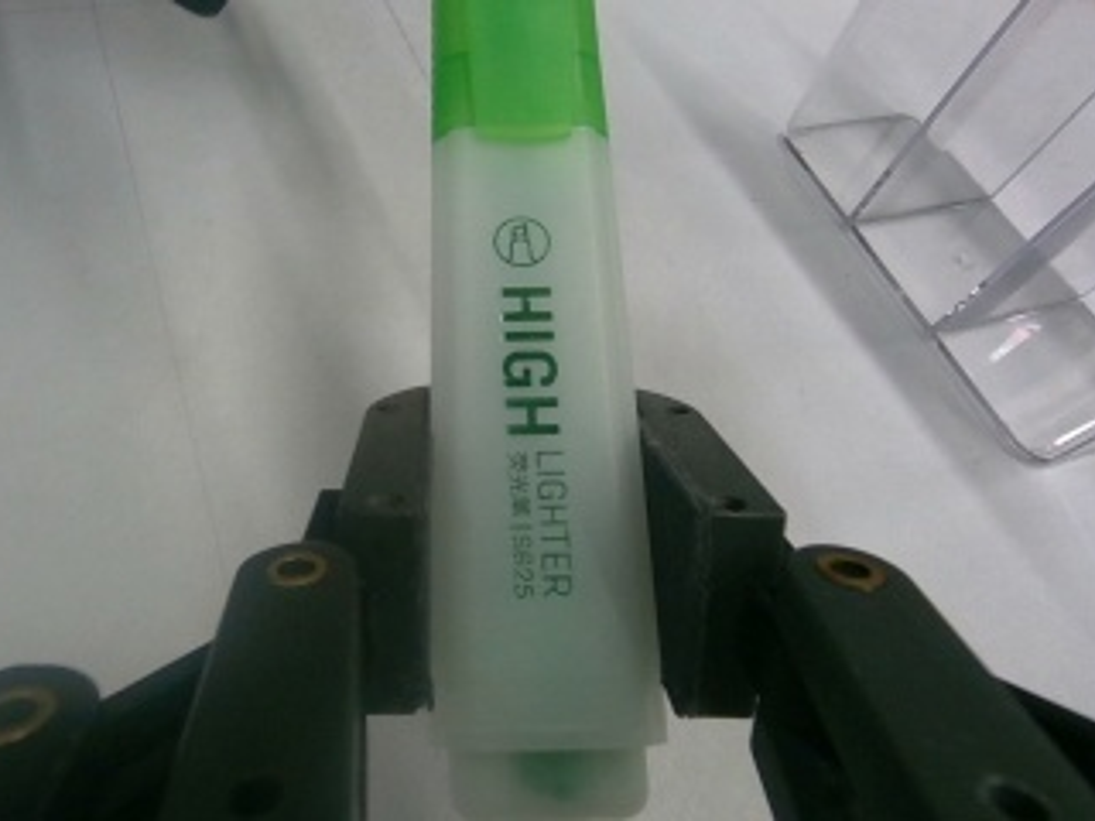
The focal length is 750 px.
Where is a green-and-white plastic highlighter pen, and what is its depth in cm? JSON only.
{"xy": [545, 644], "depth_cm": 7.0}
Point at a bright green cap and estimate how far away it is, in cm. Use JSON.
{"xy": [514, 49], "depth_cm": 9.0}
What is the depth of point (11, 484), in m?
0.152
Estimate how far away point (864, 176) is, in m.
0.235
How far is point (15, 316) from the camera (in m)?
0.171
